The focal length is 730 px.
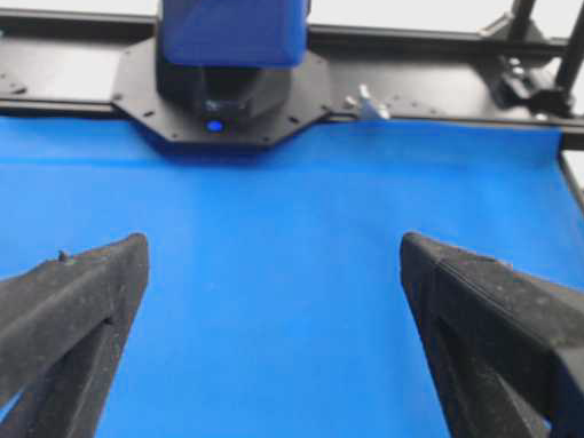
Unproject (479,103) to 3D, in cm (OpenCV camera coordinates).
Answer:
(18.8, -11.6, 74.0)

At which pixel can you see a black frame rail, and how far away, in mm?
(459, 113), 723 mm

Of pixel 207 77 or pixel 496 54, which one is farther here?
pixel 496 54

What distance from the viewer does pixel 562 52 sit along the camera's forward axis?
2.687 feet

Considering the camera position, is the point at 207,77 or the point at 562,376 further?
the point at 207,77

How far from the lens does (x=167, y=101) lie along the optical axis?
2.115 ft

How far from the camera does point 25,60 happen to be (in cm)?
72.8

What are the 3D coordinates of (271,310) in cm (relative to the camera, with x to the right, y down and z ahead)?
(-1.4, 6.5, 51.5)

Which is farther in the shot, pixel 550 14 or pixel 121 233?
pixel 550 14

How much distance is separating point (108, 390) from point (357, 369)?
0.358 m

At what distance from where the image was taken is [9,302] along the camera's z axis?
4.38 inches

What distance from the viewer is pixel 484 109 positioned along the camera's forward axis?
0.733m

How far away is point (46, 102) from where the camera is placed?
2.133ft

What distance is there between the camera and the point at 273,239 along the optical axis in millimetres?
567

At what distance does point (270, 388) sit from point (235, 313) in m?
0.065

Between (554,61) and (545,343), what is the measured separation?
791 mm

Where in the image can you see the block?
(234,22)

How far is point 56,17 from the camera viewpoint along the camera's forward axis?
0.767 m

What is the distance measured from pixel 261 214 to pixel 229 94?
0.112 meters
